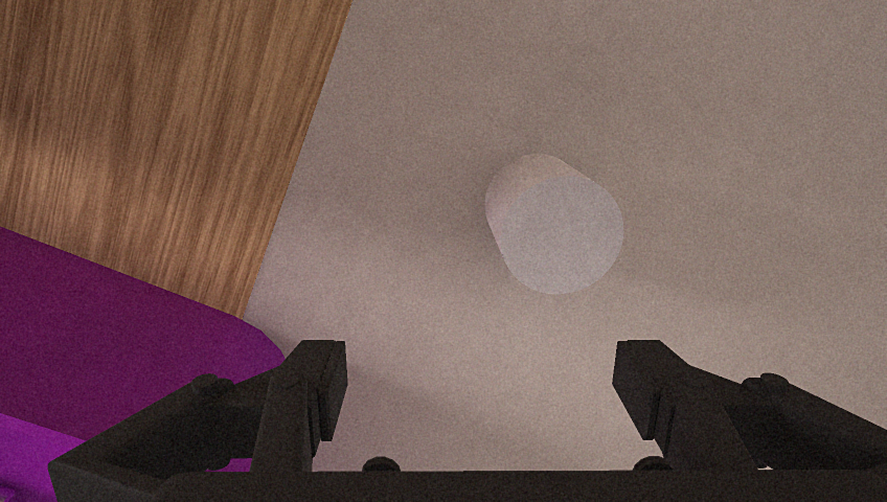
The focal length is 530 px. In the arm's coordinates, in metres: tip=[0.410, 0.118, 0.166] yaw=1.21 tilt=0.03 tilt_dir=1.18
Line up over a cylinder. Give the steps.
Cylinder: pixel (552, 224)
Going straight down, the gripper lands at: (459, 253)
Offset right in the image ~ 0.023 m
Offset up in the image ~ 0.023 m
Image right, in the arm's axes = (cos(yaw), sin(yaw)) = (cos(1.21), sin(1.21)) = (0.353, 0.936)
Image up, in the arm's axes = (-sin(yaw), cos(yaw)) = (-0.936, 0.353)
Move = offset right * image right + offset up * image up = 0.023 * (0.353, 0.936) + 0.023 * (-0.936, 0.353) = (-0.013, 0.030) m
New position = tip + move = (0.410, 0.118) + (-0.013, 0.030) = (0.397, 0.148) m
Distance to move = sqrt((-0.013)**2 + 0.030**2) = 0.033 m
Lined up before the move (within 0.02 m)? 0.033 >= 0.02, so no
